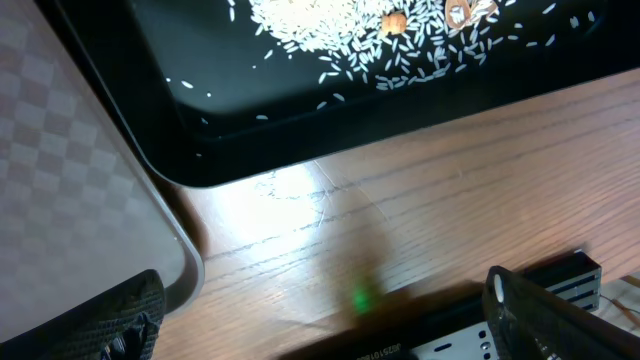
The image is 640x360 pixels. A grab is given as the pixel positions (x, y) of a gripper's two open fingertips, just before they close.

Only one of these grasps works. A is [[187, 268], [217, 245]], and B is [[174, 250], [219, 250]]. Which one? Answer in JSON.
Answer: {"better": "B", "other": "slips"}

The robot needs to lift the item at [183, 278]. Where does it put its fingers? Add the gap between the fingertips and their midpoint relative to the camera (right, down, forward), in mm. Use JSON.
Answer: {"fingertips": [[172, 251], [221, 250]], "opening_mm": 32, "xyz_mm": [-82, 50, 222]}

